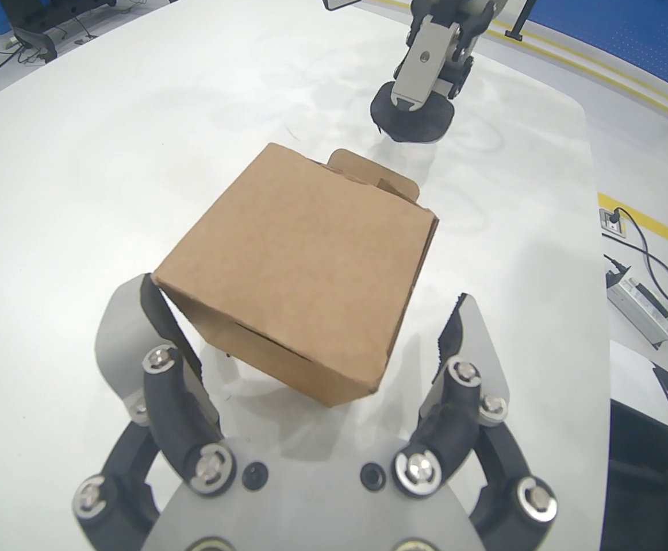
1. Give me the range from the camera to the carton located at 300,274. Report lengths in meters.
0.093 m
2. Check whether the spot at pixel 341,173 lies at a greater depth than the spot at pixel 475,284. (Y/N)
N
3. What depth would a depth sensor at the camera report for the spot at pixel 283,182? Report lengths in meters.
0.111 m
